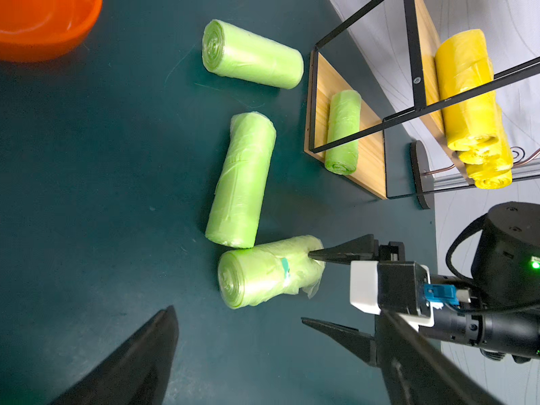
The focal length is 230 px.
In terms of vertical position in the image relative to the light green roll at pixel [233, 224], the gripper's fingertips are further down.
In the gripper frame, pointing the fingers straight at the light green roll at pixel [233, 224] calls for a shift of 4.4 centimetres to the left and 3.4 centimetres down.
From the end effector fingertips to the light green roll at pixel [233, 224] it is 13.6 centimetres.
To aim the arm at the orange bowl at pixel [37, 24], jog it 17.4 centimetres to the left and 11.8 centimetres up.
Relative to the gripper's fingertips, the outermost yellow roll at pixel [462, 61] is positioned 22.1 centimetres to the right, 10.0 centimetres up and 24.8 centimetres forward.
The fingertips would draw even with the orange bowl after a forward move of 13.7 centimetres.
